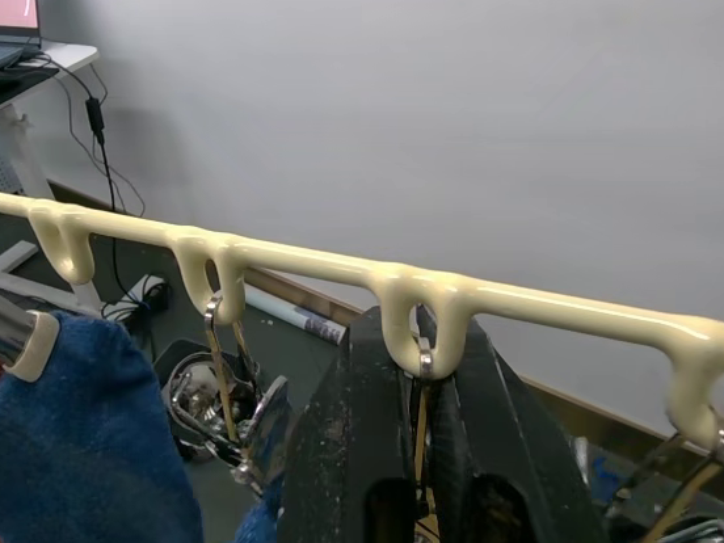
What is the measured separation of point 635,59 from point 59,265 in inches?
28.96

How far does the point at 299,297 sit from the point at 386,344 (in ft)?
3.805

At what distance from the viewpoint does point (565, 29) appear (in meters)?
0.671

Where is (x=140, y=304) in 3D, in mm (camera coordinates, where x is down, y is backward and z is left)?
(76, -1158, 499)

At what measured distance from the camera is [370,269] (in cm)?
7.8

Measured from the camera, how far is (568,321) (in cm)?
7.1

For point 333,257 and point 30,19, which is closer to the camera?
point 333,257

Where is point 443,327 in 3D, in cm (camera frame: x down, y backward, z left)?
(0.8, -7.4, -1.2)

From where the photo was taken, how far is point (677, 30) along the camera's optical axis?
0.612 m

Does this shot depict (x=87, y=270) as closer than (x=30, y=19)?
Yes

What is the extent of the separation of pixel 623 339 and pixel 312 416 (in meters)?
0.045

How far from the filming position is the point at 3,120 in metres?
0.917

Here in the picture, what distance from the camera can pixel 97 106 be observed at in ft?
3.099

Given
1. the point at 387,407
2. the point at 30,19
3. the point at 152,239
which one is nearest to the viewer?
the point at 387,407

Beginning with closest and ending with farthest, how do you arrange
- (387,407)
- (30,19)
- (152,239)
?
1. (387,407)
2. (152,239)
3. (30,19)

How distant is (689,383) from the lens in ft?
0.240

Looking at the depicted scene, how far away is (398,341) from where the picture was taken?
0.076m

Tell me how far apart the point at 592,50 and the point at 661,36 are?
8.0 cm

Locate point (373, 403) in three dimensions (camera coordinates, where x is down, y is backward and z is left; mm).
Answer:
(18, -69, -2)

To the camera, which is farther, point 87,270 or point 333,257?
point 87,270

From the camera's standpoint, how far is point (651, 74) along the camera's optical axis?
651mm
